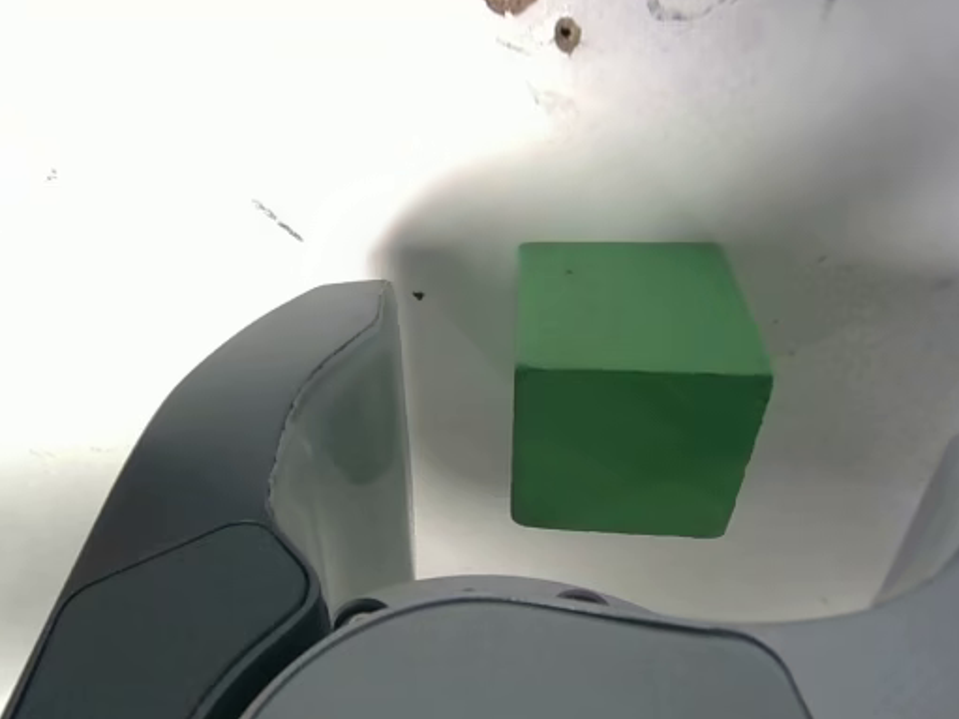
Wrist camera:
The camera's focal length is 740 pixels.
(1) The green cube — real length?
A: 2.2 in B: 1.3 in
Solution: A: 2.2 in
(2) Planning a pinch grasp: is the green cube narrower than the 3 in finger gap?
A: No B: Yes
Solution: B: Yes
